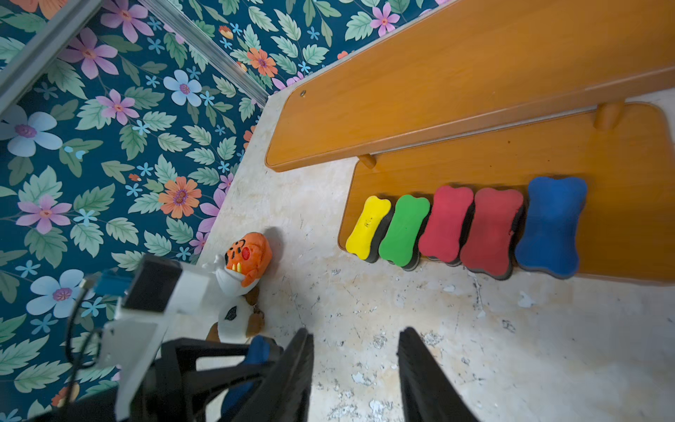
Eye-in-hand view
Does the hand's line of travel pass the red eraser seen at (439,241) at a distance of 3.8 centimetres or less? True or false? -> false
Does the hand's line of travel pass the green eraser seen at (399,251) at a distance of 4 centimetres or less? True or false? -> false
Is the gripper currently to the right of the yellow eraser seen at (376,207), so that it must move left? True or false? -> false
Which way must you shift to be aligned with the blue eraser seen at (547,245): left or right? Reply in plain English. -> The blue eraser seen at (547,245)? right.
If the hand keeps moving straight where it points, how far until the fingertips are level with the red eraser seen at (439,241)? Reply in plain English. -> Still 12.1 centimetres.
